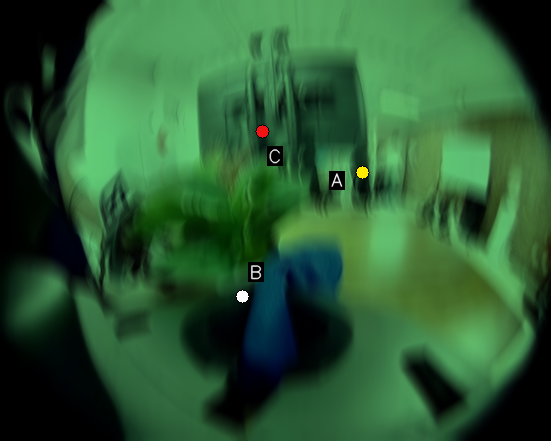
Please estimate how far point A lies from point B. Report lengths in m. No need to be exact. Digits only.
2.4
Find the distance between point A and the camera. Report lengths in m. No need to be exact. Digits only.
1.8
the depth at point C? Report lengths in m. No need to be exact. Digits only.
0.7
